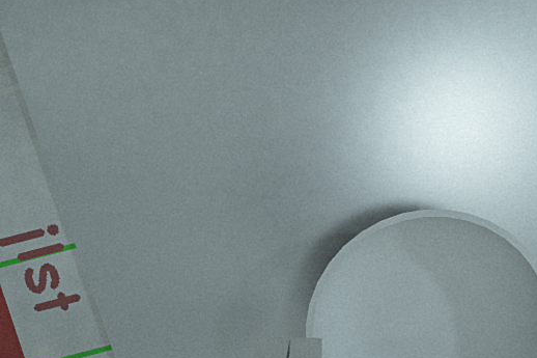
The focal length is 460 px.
Operator: in gripper frame, up/down to the spot at (120, 152)?
Robot: The up/down offset of the spot at (120, 152) from the tool axis, in the gripper frame, is 0.066 m up.
Operator: Where is the spot at (69, 99) relative to my fingertips, in my own frame?
Robot: Expressed in the hand's own frame, the displacement to the spot at (69, 99) is 0.101 m to the left, 0.089 m up and 0.058 m forward.
Operator: Relative to my gripper, is the bowl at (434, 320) on the left or the right?
Robot: In the photo, the bowl is found to the right of the gripper.
Operator: the spot at (55, 196) less than 0.28 m from the end effector fingertips
Return a boolean.
Robot: true
Operator: Lateral offset, tool tip to the spot at (120, 152)?
Robot: The left-right offset of the spot at (120, 152) with respect to the end effector is 0.080 m to the left.
Operator: After a 0.046 m push forward along its pointing axis, is the end effector still shy of the bowl? Return a boolean.
Robot: true
Operator: What's the z-distance of the spot at (120, 152) from the camera?
Robot: The spot at (120, 152) sits 0.207 m from the camera.
